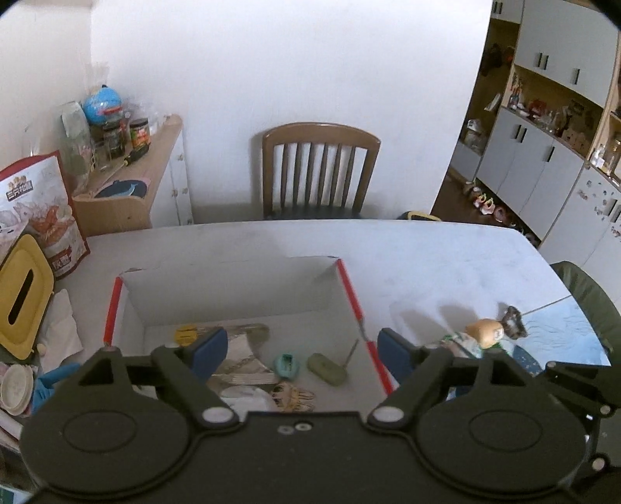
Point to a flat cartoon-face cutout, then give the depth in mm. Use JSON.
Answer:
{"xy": [293, 396], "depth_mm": 300}

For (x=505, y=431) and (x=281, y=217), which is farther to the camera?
(x=281, y=217)

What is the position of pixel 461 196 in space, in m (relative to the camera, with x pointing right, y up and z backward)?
(1.498, 0.649, -2.419)

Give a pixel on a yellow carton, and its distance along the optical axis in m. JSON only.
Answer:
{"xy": [187, 333], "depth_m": 0.335}

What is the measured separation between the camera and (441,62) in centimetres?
91.1

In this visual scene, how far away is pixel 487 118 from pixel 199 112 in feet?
8.680

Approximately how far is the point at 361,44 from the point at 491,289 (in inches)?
37.32

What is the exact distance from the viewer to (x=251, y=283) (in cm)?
35.5

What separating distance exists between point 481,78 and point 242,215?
2.872 meters

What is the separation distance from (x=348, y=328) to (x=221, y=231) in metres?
0.319

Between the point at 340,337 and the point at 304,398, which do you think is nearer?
the point at 304,398

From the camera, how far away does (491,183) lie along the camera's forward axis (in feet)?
7.223

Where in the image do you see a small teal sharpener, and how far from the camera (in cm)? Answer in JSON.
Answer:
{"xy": [287, 365], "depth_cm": 34.2}

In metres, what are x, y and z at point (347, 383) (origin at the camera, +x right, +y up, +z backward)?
(0.054, -0.150, -0.342)

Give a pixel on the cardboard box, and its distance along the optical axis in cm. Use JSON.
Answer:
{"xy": [229, 285], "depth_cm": 35.0}

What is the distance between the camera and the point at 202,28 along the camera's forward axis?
683 mm

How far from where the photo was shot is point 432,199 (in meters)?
1.473

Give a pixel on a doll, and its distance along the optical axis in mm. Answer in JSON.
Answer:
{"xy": [479, 335], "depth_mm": 372}

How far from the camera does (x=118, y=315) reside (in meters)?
0.270

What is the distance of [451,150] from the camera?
125.9 centimetres

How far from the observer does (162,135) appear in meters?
0.803

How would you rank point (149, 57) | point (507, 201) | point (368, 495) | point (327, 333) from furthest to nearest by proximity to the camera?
point (507, 201)
point (149, 57)
point (327, 333)
point (368, 495)
